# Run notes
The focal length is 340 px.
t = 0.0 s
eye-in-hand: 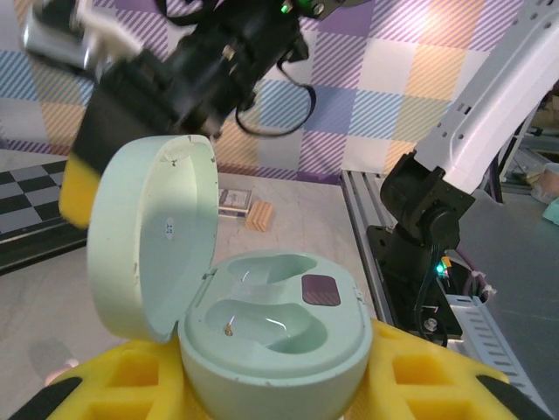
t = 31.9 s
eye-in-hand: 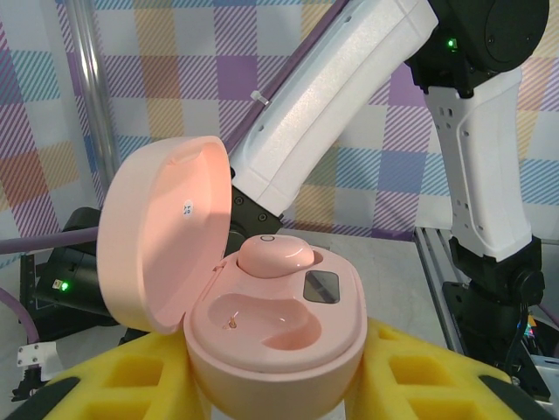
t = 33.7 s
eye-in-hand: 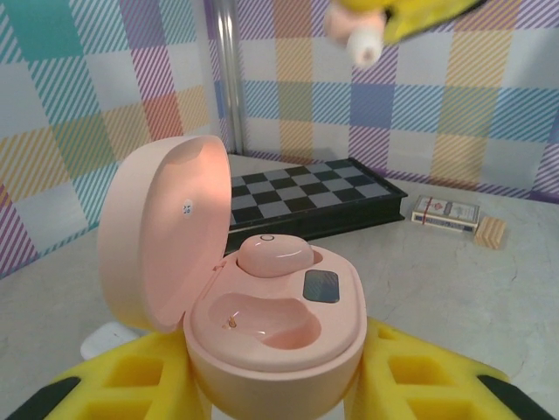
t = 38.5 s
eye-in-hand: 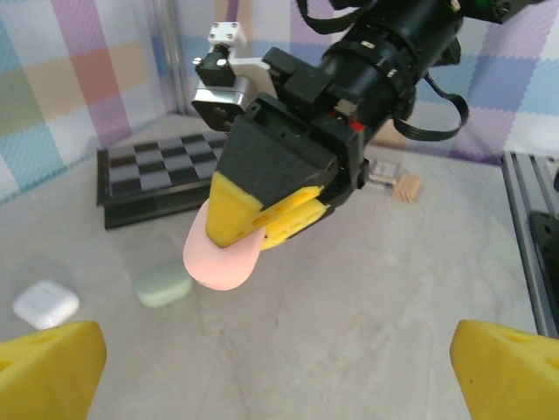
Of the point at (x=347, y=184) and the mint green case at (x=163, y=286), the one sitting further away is the mint green case at (x=163, y=286).
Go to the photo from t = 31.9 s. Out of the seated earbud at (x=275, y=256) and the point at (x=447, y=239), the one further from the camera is the point at (x=447, y=239).
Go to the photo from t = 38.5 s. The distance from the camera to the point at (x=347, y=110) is 16.6 centimeters.
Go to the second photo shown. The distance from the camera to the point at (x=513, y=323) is 40.5 centimeters.
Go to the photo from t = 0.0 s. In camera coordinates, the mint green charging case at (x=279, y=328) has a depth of 7.5 centimeters.
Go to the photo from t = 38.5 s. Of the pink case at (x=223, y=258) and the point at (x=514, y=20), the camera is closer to the pink case at (x=223, y=258).
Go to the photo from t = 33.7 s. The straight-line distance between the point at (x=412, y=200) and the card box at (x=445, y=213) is 8.3 centimeters.
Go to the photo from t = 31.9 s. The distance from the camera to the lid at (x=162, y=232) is 7.6 centimeters.
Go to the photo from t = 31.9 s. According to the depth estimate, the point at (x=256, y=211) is 24.4 centimeters from the camera.
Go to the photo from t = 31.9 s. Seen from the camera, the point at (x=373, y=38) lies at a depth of 22.8 centimeters.
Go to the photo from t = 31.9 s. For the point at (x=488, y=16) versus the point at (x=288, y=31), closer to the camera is the point at (x=488, y=16).
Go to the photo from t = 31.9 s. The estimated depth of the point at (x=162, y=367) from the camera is 6.4 centimeters.
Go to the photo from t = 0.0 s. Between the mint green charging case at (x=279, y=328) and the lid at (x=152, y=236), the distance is 3.7 centimeters.
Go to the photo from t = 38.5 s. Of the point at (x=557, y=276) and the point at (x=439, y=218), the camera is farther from the point at (x=439, y=218).
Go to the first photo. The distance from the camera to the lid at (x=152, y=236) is 8.2 centimeters.
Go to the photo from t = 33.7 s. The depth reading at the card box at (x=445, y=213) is 50.7 centimeters.
